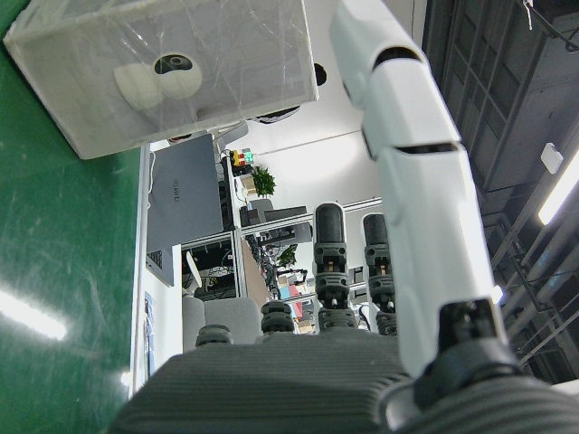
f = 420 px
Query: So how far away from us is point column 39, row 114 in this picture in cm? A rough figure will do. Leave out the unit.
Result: 25
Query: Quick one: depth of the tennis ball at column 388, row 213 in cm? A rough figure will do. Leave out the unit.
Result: not in view
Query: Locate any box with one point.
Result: column 172, row 71
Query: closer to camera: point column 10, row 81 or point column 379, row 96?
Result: point column 379, row 96
